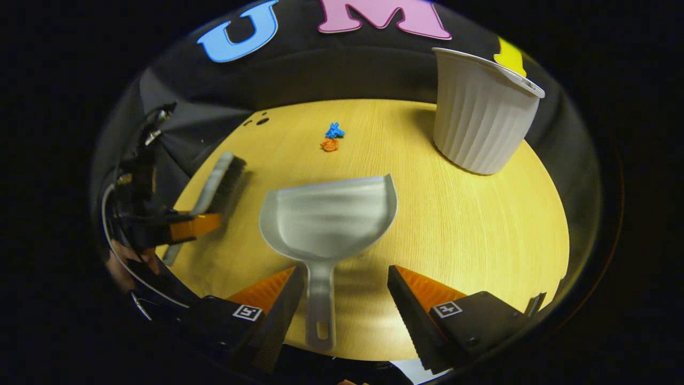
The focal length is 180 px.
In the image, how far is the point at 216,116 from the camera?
0.537m

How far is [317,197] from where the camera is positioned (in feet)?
0.905

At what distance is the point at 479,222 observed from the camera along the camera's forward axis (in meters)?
0.207

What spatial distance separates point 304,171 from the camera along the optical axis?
0.327 meters

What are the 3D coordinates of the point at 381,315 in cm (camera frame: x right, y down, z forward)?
(4.8, 16.8, 16.0)

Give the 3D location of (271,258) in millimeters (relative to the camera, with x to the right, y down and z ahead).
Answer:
(-109, 106, 230)

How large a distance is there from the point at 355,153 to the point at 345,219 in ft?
0.540

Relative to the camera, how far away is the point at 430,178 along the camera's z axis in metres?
0.272

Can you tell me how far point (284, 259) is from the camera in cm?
22.7

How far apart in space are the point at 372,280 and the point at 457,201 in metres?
0.195

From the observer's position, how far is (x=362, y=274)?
0.655ft

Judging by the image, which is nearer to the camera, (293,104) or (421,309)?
(421,309)

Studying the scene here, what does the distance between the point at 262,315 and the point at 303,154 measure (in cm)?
35.2

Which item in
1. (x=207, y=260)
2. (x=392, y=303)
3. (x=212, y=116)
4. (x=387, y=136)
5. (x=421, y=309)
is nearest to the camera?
(x=421, y=309)

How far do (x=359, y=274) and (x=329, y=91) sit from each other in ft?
2.006

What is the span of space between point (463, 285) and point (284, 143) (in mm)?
497

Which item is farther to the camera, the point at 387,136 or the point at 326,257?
the point at 387,136

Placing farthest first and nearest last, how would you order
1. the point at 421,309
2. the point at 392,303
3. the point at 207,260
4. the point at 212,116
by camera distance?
the point at 212,116 → the point at 207,260 → the point at 392,303 → the point at 421,309

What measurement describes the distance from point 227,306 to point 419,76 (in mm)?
648

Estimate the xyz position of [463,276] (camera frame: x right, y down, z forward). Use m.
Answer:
(0.166, 0.124, 0.167)

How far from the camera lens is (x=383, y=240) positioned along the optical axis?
0.223m

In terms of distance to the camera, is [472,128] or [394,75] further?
[394,75]

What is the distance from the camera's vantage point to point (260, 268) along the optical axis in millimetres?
221
